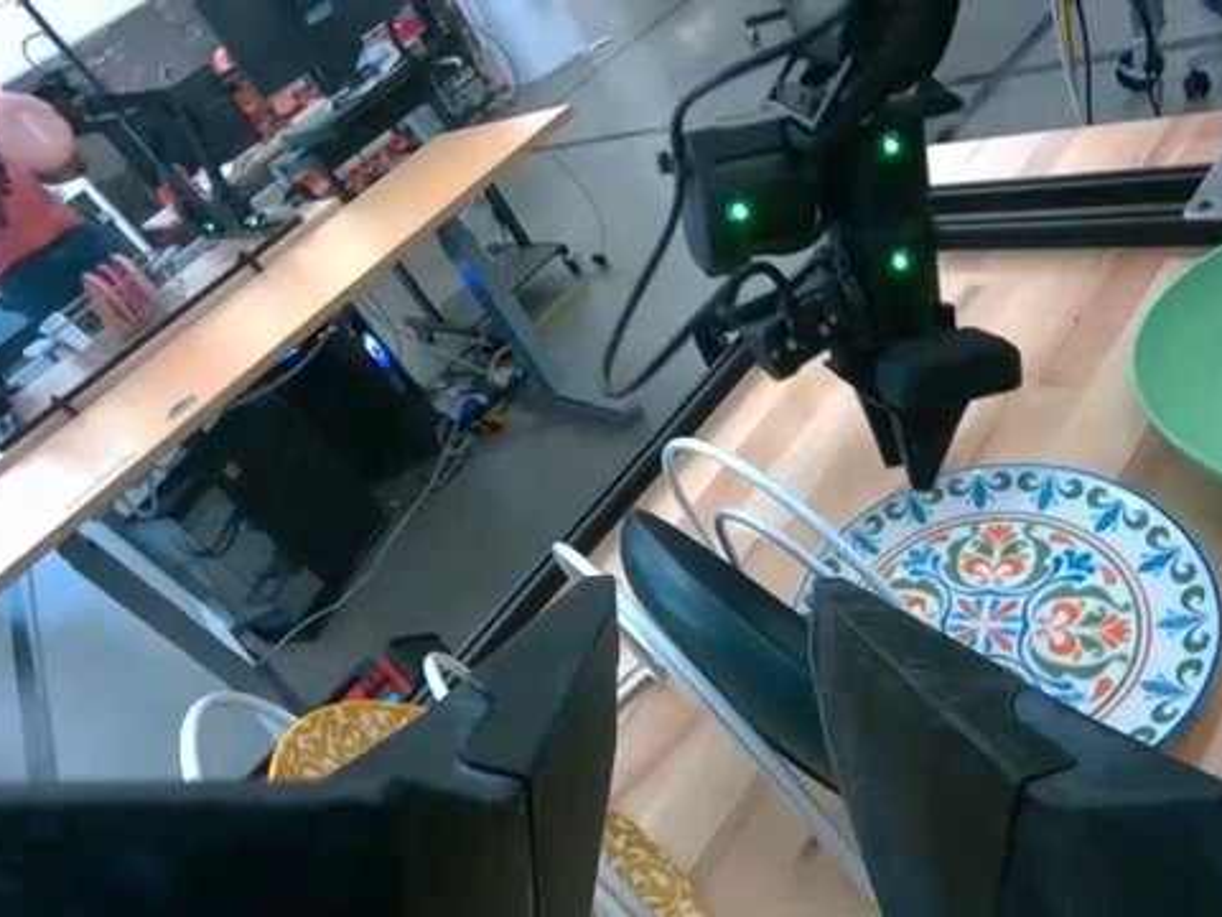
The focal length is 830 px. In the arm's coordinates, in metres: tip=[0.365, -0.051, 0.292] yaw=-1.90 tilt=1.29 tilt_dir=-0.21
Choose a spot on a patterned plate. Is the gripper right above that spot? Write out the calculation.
Patterned plate: pixel (1032, 559)
Where the gripper would land: below the image
Gap right in the image ≈ 0.094 m
Gap up in the image ≈ 0.240 m
Image right, in the arm's axes = (cos(yaw), sin(yaw)) = (cos(-1.90), sin(-1.90)) = (-0.323, -0.946)
Image up, in the arm's axes = (-sin(yaw), cos(yaw)) = (0.946, -0.323)
Move = gap right × image right + gap up × image up = 0.094 × (-0.323, -0.946) + 0.240 × (0.946, -0.323) = (0.197, -0.166) m
Goal = tip + move = (0.365, -0.051) + (0.197, -0.166) = (0.562, -0.217) m
Distance to move = √(0.197² + (-0.166)²) = 0.258 m
Lined up (within 0.02 m)? 0.258 ≥ 0.02, so no
